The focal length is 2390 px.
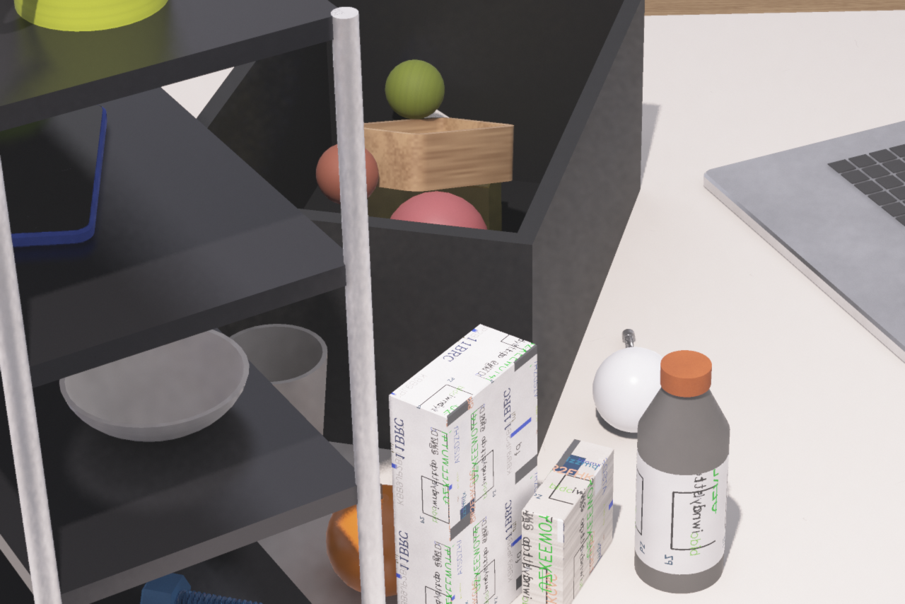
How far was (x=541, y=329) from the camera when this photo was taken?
153.4cm

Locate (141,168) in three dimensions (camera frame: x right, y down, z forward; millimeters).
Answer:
(-171, -73, 1311)

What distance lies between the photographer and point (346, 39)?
1149 millimetres

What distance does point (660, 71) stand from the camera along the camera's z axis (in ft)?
6.706

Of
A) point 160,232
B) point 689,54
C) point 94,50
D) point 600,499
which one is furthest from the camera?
point 689,54

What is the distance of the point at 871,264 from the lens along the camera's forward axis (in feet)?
5.725

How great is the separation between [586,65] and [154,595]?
612 mm

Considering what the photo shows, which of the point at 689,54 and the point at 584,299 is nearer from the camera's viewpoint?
the point at 584,299

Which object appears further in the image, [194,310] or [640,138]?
[640,138]

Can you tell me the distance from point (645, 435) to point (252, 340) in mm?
268

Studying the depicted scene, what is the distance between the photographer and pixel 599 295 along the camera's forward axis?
1739 millimetres

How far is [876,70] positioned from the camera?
2.038m

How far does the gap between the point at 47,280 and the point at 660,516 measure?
41.4 centimetres

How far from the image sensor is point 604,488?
1.454m

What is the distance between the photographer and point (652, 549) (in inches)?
56.65

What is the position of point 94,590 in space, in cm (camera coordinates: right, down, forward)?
(-18.4, 14.9, 123.0)

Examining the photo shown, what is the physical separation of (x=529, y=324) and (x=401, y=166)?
184 millimetres

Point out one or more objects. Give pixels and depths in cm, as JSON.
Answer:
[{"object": "box", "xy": [464, 470], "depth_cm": 134.7}, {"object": "bolt", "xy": [628, 337], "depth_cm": 167.7}]
